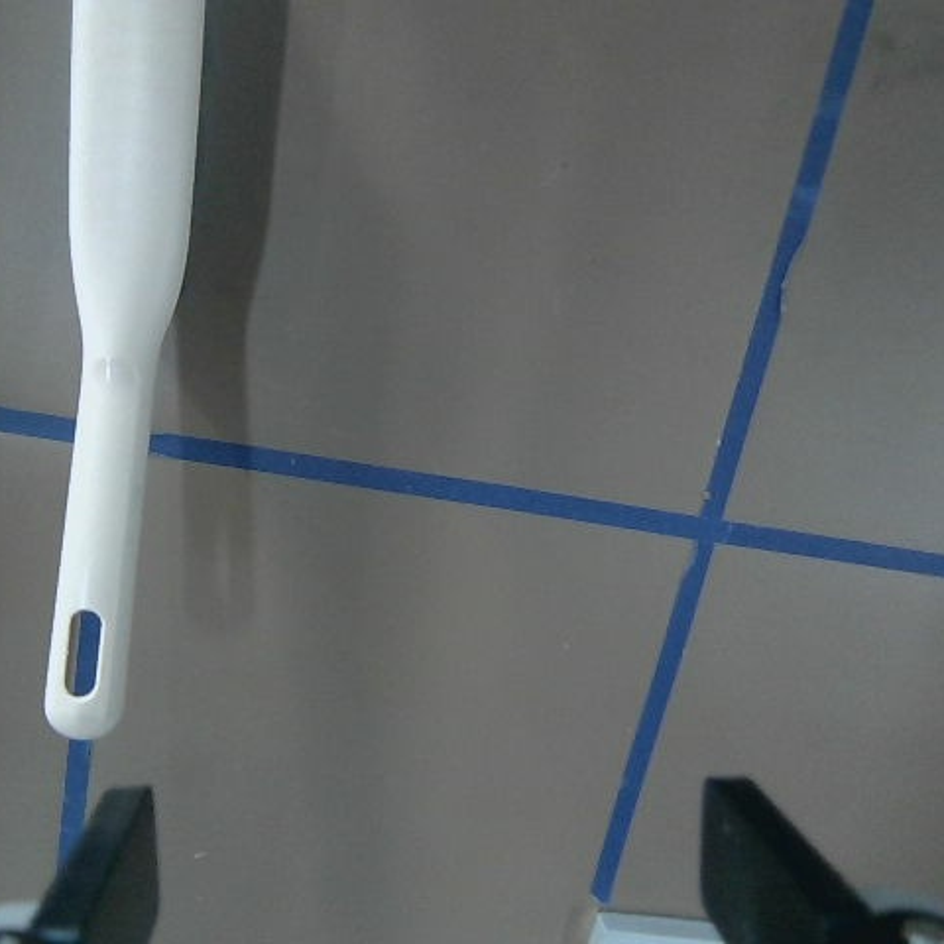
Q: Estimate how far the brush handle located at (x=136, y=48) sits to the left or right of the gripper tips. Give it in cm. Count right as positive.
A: -7.8
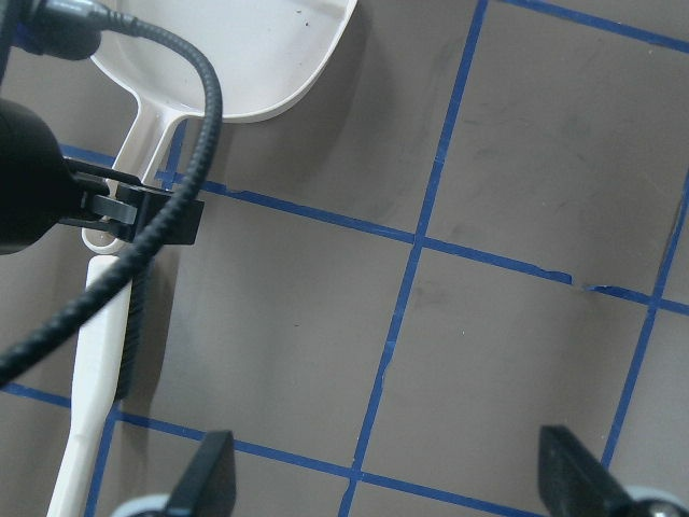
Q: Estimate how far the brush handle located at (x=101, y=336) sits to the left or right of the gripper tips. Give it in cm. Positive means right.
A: -22.3
